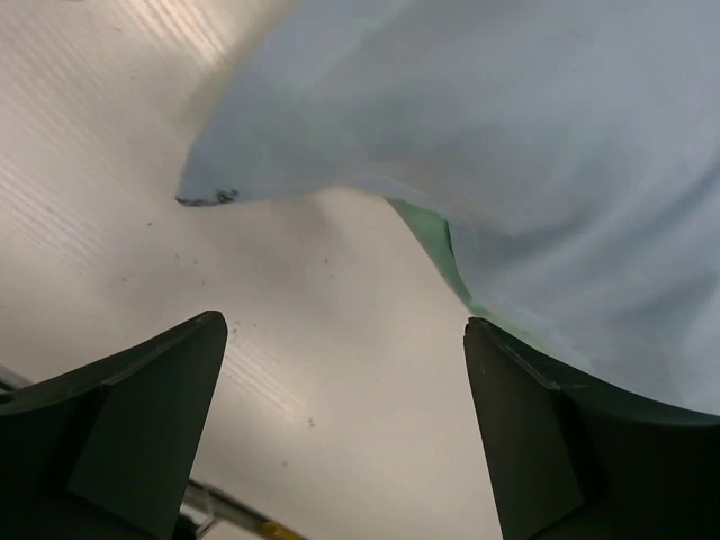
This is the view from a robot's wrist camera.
**Tell me if the spot at pixel [371, 338] is beyond 49 centimetres from the camera. Yes or no?**
no

**Quick one: depth of the spot at pixel [122, 344] in cm?**
25.5

**i need the depth for the spot at pixel [82, 25]
Measure in cm.**
19.2

